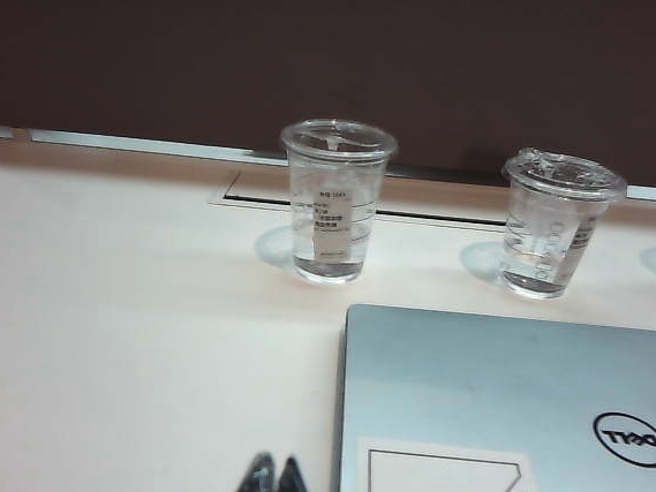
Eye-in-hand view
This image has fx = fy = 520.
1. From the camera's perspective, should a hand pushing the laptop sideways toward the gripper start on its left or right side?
right
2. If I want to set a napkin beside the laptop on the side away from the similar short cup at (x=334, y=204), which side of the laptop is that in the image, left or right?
right
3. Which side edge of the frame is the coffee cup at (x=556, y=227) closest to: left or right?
right
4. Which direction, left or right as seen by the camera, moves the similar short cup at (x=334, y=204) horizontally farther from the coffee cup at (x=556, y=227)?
left
